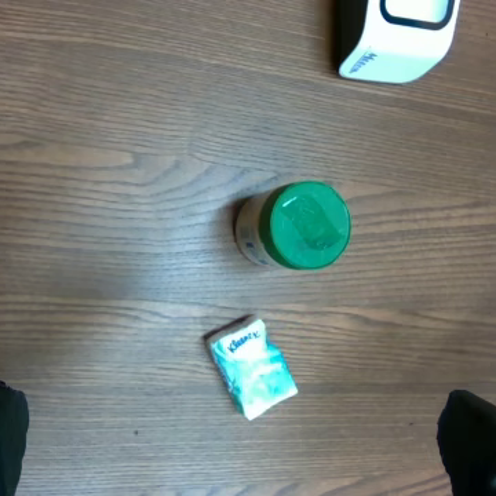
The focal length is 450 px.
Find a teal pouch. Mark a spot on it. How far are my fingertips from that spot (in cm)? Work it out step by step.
Where the fingertips would meet: pixel (222, 407), depth ≈ 9.5 cm
Teal pouch: pixel (248, 358), depth ≈ 36.9 cm
Ahead = object depth - fingertip depth = 36.9 - 9.5 = 27.4 cm
Right of the fingertips ≈ 1.8 cm
Down from the fingertips ≈ 5.7 cm
Distance = √(ahead² + right² + down²) = √(27.4² + 1.8² + 5.7²) = 28.0 cm
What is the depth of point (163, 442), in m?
0.381
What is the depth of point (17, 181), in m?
0.351
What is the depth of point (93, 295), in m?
0.366
